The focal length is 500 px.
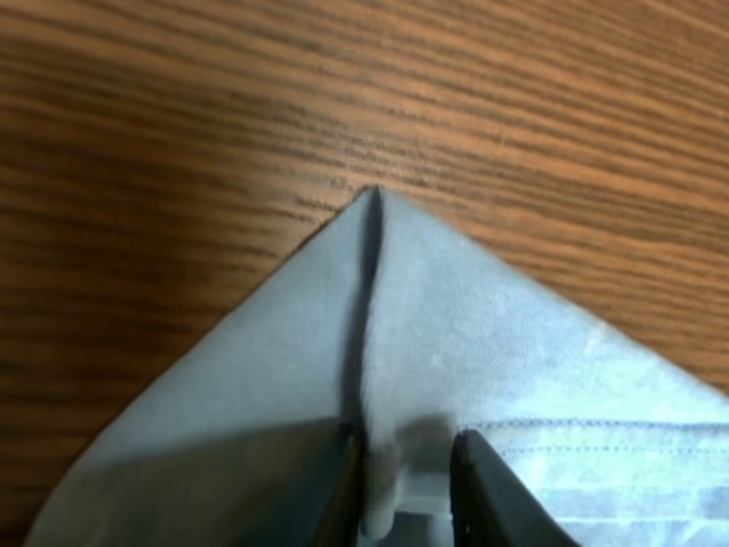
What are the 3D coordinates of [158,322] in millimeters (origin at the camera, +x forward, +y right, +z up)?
(88, -35, -8)

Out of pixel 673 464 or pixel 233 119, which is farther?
pixel 673 464

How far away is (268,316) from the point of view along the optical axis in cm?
9.0

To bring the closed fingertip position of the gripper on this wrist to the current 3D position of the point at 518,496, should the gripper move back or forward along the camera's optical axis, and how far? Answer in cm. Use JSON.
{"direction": "back", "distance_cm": 3.0}

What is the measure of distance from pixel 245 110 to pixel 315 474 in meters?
0.06

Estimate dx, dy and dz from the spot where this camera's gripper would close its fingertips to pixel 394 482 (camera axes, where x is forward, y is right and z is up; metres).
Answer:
(0.001, -0.002, -0.007)

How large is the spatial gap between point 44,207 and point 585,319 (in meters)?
0.10

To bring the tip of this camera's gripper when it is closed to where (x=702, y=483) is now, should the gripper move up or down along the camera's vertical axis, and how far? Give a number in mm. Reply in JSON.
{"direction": "down", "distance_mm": 20}

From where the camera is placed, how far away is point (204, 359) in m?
0.09

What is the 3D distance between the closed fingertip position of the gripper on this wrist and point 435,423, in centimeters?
0.9

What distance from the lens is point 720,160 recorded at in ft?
0.39

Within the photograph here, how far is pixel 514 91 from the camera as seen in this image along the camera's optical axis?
0.10 m

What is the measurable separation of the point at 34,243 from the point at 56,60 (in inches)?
1.15

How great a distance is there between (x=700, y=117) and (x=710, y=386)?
7.0 cm

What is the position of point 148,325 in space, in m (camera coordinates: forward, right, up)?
(0.088, -0.037, -0.009)

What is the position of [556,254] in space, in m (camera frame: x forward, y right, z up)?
(0.108, 0.043, 0.004)

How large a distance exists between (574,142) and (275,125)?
0.07 m

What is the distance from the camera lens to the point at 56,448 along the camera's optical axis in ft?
0.28

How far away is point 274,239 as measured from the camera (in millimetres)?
92

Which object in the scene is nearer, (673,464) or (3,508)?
(3,508)

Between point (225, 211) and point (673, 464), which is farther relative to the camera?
point (673, 464)

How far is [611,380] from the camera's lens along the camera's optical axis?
107 mm

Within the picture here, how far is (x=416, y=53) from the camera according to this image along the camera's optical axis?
9.6 cm

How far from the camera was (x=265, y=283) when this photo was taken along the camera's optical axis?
0.301 ft

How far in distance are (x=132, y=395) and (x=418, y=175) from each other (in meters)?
0.07
